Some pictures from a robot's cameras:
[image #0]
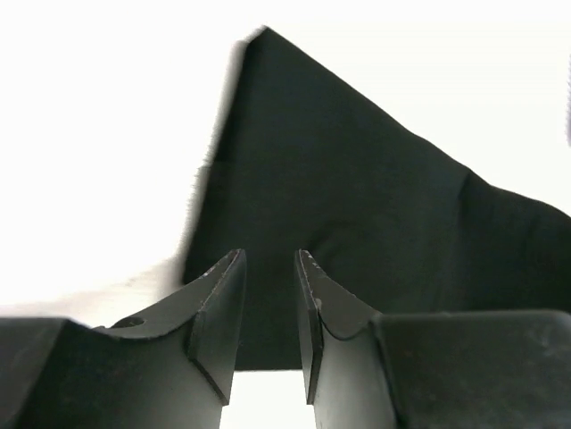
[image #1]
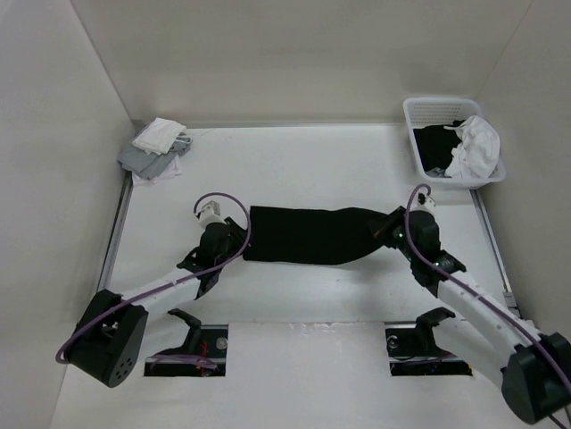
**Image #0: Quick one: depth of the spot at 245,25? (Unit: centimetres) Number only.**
19.1

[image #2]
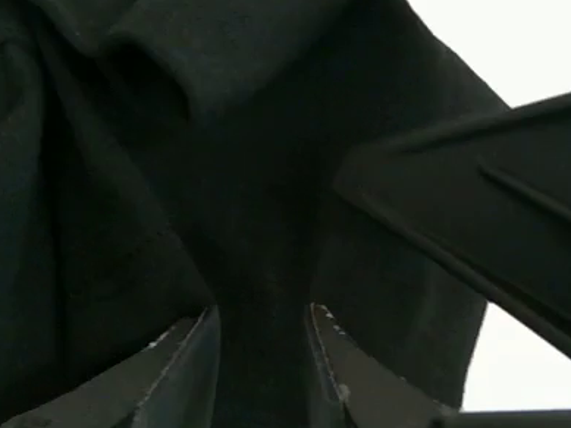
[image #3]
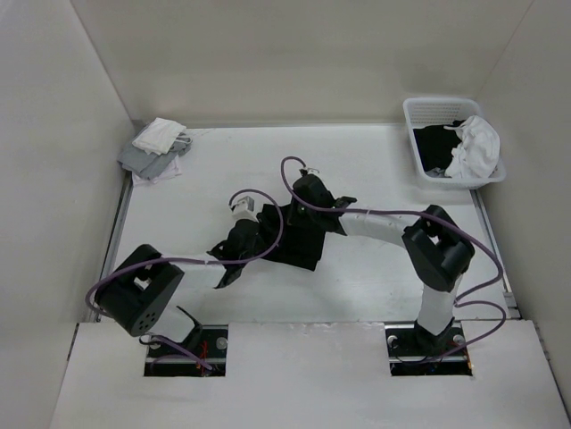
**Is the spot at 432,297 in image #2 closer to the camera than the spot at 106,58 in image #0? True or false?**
false

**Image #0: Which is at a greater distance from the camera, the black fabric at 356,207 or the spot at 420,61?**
spot at 420,61

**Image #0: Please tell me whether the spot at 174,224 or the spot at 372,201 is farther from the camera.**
spot at 372,201

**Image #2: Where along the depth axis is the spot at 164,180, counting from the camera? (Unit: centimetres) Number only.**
15.1

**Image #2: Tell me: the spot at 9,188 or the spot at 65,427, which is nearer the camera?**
spot at 65,427

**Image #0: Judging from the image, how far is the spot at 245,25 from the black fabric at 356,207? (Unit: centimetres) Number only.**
12.0

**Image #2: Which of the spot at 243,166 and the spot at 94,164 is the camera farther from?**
spot at 243,166

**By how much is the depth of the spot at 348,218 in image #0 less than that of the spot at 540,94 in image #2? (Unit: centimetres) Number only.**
13.1

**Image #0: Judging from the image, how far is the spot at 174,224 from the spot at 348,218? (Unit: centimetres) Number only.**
9.7

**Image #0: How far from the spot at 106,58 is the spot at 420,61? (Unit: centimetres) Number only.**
24.6

